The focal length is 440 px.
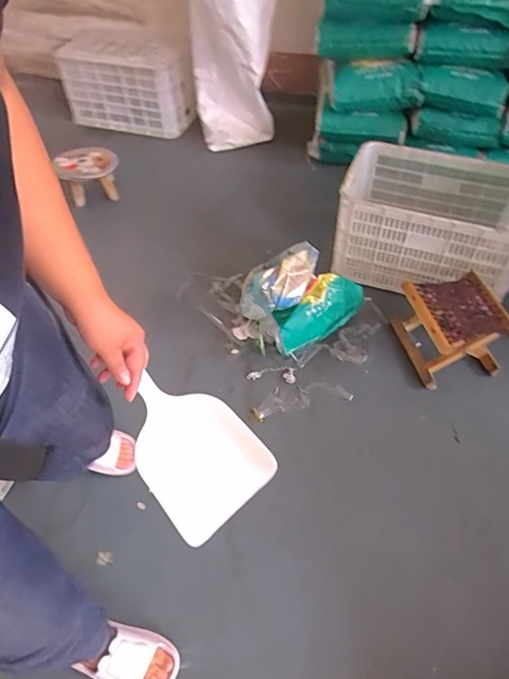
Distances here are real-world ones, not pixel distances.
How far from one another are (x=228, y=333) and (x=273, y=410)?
343 mm

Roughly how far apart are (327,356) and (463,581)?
725mm

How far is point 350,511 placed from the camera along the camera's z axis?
1.038 metres

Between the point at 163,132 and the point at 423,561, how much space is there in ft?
8.055

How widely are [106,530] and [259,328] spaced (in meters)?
0.741

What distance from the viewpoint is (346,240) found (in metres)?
1.573

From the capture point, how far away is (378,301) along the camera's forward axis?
5.582 ft

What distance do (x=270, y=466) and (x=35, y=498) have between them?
75.6 cm

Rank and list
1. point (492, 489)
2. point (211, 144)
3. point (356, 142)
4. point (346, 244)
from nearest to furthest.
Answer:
point (492, 489) < point (346, 244) < point (356, 142) < point (211, 144)

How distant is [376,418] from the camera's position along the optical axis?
1.264m

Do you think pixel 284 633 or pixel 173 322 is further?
pixel 173 322

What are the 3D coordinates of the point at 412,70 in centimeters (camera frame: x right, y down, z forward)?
(68.8, -116.3, 197.7)

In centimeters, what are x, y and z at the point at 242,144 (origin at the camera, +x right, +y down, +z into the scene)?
(-6.1, -110.2, 261.5)

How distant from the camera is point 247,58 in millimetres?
2061

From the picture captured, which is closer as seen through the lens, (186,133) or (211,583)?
(211,583)

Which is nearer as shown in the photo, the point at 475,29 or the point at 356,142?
the point at 475,29

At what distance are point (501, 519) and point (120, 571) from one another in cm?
93.3

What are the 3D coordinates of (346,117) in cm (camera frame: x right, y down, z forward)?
(44.5, -105.2, 217.1)

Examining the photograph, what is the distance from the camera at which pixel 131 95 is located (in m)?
2.520

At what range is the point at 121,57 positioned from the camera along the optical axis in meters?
2.454

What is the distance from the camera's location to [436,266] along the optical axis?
153.4 centimetres

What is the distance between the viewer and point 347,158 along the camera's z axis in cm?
220.0

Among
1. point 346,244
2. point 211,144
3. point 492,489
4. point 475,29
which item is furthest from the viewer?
point 211,144
